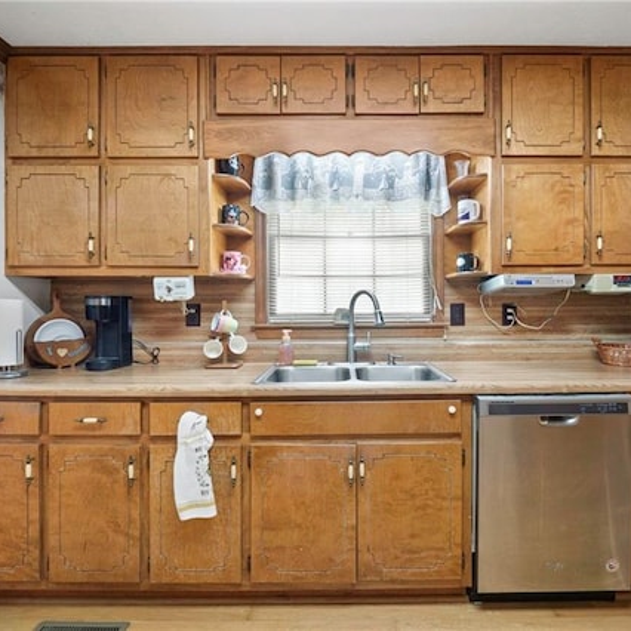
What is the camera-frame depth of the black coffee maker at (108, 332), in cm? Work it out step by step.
Edges: (108, 295), (109, 369)
Real size across the view ≈ 37.0 cm
Apparent size = √((109 − 108)² + (369 − 295)²) = 74 px
Focal length ≈ 490 px
Depth = focal length × real size / apparent size = 490 × 37.0 / 74 = 245.0 cm
